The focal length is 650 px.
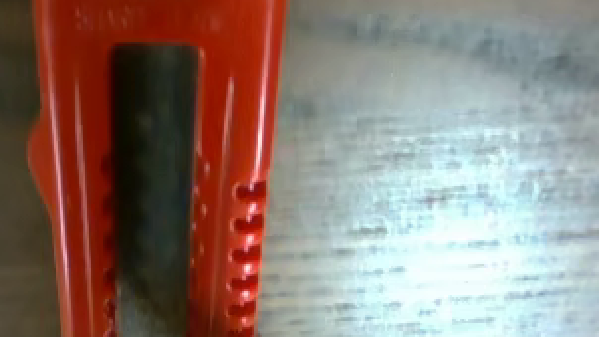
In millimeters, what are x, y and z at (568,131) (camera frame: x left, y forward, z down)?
(-32, 86, -4)

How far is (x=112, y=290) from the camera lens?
0.069 meters

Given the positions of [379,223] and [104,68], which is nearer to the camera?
[104,68]

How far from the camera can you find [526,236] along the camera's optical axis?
0.093 meters

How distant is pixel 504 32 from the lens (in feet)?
0.258

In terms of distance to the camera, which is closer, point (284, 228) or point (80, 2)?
point (80, 2)

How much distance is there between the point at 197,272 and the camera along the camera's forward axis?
69 mm

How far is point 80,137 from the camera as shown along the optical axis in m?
0.060

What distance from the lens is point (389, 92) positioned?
0.079 metres

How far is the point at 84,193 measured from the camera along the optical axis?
6.3cm

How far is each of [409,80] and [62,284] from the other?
0.152 feet

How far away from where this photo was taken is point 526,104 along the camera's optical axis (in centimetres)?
8.3

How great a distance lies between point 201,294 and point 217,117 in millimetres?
21

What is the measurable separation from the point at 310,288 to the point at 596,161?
0.039 m

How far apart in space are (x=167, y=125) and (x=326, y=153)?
25 mm

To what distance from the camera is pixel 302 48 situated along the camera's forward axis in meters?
0.075

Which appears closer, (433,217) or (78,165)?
(78,165)

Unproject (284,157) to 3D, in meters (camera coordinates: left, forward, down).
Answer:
(0.002, 0.081, -0.001)

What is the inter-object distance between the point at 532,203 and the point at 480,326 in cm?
2.1

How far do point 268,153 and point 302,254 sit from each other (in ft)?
0.087

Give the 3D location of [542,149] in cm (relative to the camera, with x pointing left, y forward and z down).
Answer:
(-2.9, 8.7, -0.2)
